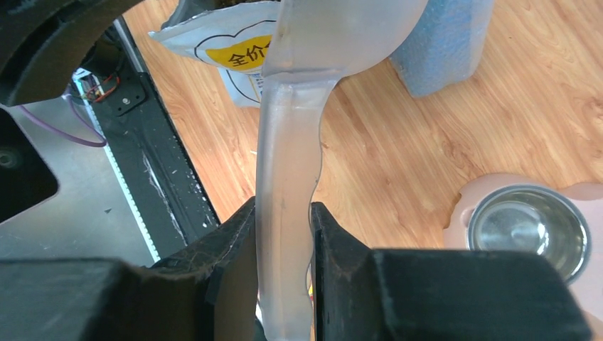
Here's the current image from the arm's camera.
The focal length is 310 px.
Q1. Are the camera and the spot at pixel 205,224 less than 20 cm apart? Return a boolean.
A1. False

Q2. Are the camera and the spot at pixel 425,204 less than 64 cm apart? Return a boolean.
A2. True

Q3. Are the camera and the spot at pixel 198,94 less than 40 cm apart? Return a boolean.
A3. False

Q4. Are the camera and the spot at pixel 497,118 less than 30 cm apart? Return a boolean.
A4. False

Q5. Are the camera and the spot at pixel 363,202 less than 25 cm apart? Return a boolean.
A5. False

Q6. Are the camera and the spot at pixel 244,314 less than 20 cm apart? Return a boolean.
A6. True

